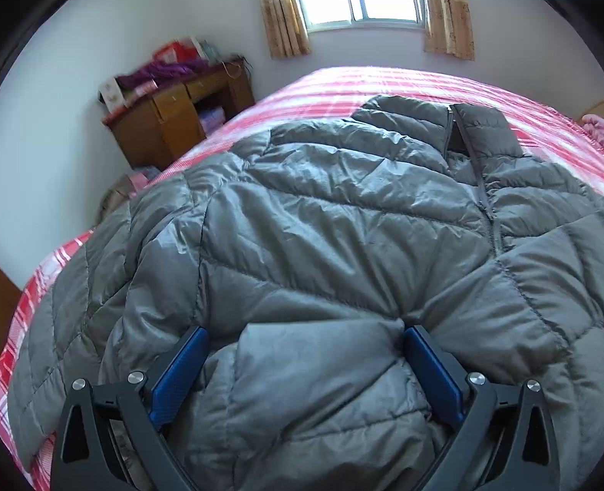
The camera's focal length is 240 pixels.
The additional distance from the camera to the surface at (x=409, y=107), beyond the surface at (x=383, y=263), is 95 millimeters.
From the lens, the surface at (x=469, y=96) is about 411 millimeters away.
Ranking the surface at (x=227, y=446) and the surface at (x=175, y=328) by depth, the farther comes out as the surface at (x=175, y=328).
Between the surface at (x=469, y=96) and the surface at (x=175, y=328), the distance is 733 millimeters.
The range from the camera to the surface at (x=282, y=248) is 111 millimeters.
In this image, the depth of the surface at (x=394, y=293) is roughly 97 millimeters.
